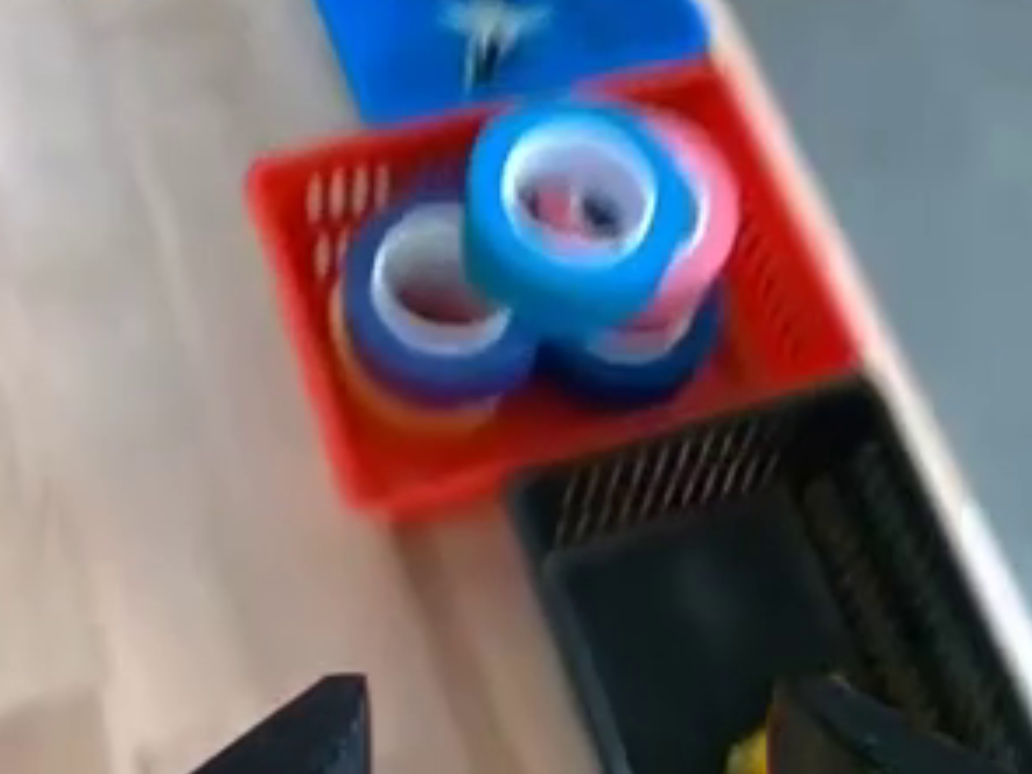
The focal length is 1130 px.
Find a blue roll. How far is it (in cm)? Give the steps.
Location: (578, 281)
Edges: (582, 103), (582, 337)
Span in the image = 337 - 103 = 234 px
True span ≈ 6.6 cm
Depth = focal length * true span / span in the image = 1130 * 6.6 / 234 = 31.9 cm
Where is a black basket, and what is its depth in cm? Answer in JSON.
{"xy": [743, 562], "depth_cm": 34.9}
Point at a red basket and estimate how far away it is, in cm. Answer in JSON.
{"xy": [323, 187], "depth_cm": 33.3}
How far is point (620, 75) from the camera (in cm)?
34.5
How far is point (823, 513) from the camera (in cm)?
34.3
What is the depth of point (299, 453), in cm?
35.5
